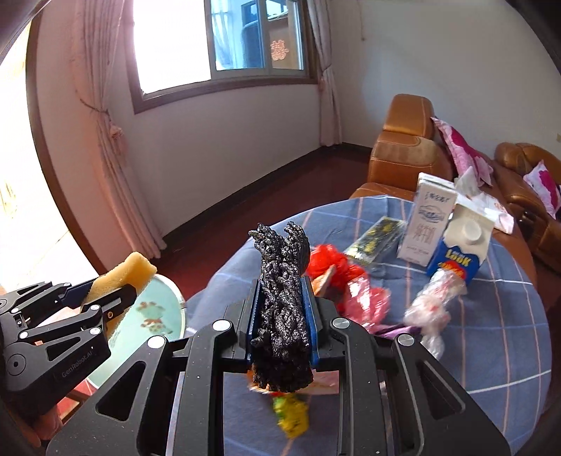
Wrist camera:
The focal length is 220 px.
**Question:** Would the point at x=183, y=84 be more than 70 inches from the camera in this shot? Write 1 for yes and 0 for no.
**Answer:** 0

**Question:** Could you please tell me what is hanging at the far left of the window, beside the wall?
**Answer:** A light pinkish curtain

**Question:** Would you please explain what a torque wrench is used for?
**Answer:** It is used to tighten a bolt or nut to a chosen torque.

**Question:** Tell me how far into the scene the basin @ x=158, y=312 sits, measured from the camera. I need it in inches.
**Answer:** 14.3 inches

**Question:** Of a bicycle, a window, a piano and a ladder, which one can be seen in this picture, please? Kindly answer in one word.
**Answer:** Window

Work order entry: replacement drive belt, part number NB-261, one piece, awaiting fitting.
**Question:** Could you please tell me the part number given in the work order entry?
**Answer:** NB-261

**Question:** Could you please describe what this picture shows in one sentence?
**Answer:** A black gripper holds a dark, crinkled cloth-like item over a bed with a blue checked cover and assorted packages, in a room with brown leather seating.

**Question:** please estimate depth for the point at x=410, y=317
I need it in inches.
**Answer:** 7.3 inches

